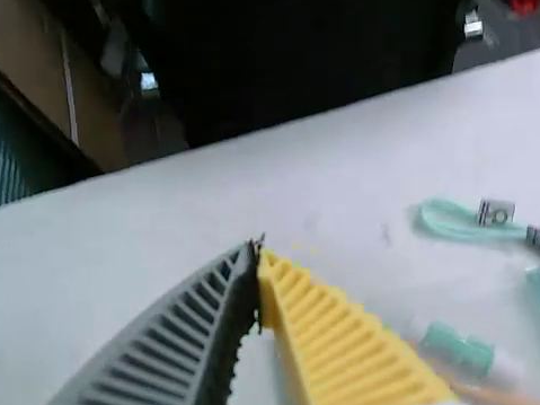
How far does the surface at <51, 377> lie from the point of view of this shot? 430 millimetres
Quick sanity check: the surface at <426, 113> more than 940 millimetres out from the camera? (yes/no) No
Which is farther from the spot the photo was taken from, the surface at <454, 210> or the surface at <50, 111>? The surface at <50, 111>
quick check: the surface at <270, 149> or the surface at <79, 45> closer to cam? The surface at <270, 149>
The surface at <355, 89> closer than 1200 millimetres to the lens? (yes/no) Yes
